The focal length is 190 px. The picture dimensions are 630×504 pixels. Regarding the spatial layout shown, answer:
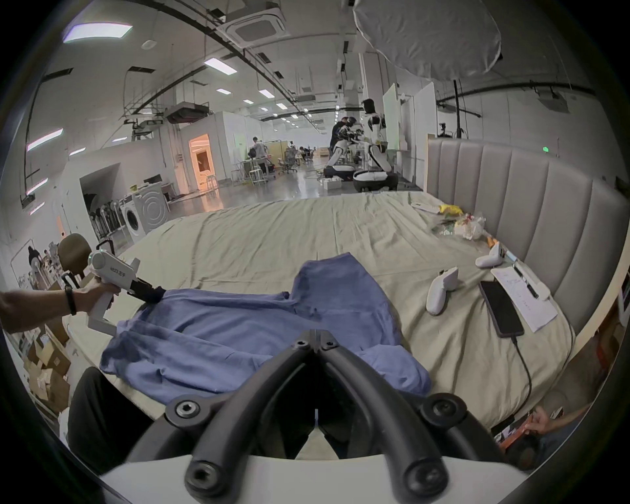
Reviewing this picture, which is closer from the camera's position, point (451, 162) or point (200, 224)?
point (451, 162)

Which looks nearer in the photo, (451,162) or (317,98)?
(451,162)

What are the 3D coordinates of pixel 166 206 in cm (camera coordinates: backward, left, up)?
(-224.4, 230.9, 70.5)

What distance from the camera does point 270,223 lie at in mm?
773

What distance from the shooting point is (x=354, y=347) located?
0.271m

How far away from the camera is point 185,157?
5.754m

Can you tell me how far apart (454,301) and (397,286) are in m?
0.132

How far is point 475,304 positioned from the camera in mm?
286

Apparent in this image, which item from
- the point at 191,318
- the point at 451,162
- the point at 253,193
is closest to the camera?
the point at 191,318

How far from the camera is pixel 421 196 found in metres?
0.918

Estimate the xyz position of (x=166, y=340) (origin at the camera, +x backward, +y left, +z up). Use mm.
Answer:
(-264, 293, -174)

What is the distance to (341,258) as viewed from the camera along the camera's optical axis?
0.487 m

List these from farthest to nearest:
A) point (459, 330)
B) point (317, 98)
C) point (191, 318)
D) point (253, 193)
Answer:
point (317, 98)
point (253, 193)
point (191, 318)
point (459, 330)

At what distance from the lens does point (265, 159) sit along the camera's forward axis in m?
5.513

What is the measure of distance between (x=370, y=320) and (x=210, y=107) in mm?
8875

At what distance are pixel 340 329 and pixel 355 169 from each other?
399.3cm

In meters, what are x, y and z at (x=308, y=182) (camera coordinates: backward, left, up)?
(-4.316, 0.149, 1.686)

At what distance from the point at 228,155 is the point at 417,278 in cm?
754.6

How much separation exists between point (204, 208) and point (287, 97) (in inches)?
223.43

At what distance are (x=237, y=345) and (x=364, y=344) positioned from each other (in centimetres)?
22.3

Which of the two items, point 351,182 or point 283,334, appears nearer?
point 283,334

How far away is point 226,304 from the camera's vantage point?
0.377 m

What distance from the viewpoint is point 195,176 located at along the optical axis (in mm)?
6116
